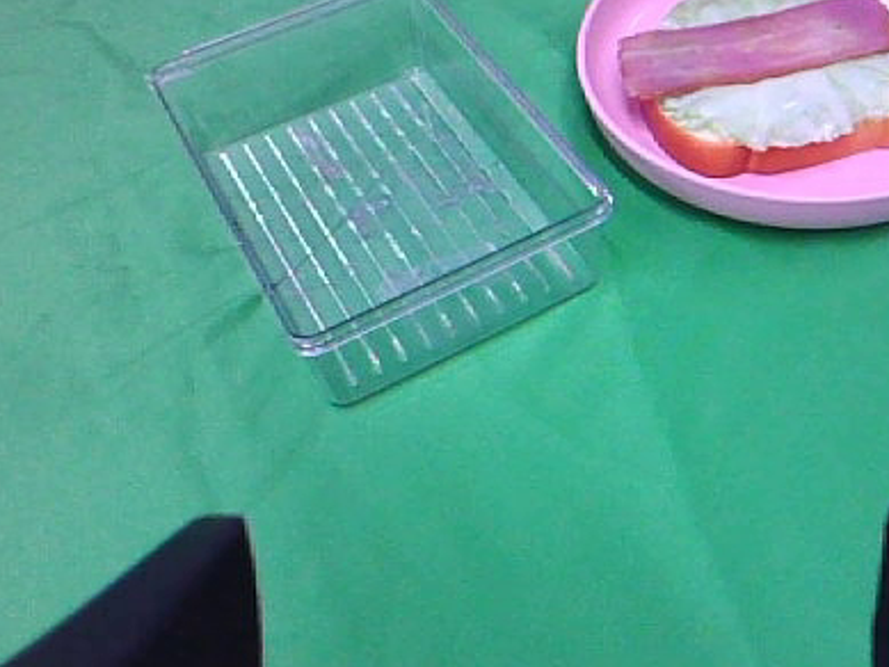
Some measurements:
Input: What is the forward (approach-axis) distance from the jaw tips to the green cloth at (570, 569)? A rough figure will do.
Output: 23 cm
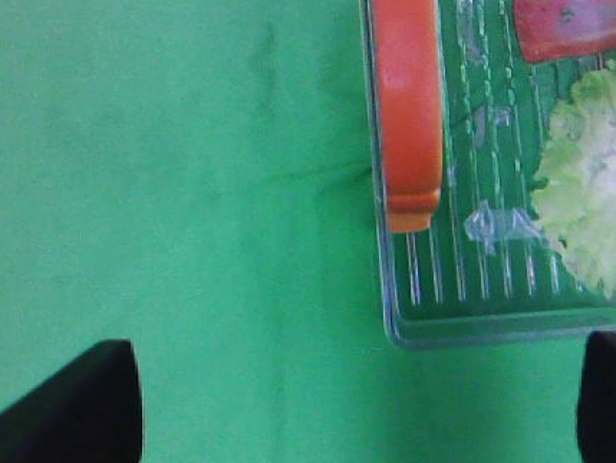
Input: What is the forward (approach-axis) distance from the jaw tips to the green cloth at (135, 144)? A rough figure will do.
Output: 22 cm
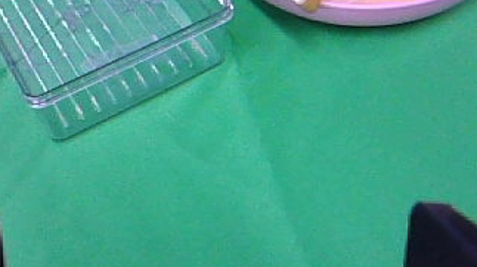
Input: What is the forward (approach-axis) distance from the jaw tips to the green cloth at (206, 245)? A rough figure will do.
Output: 23 cm
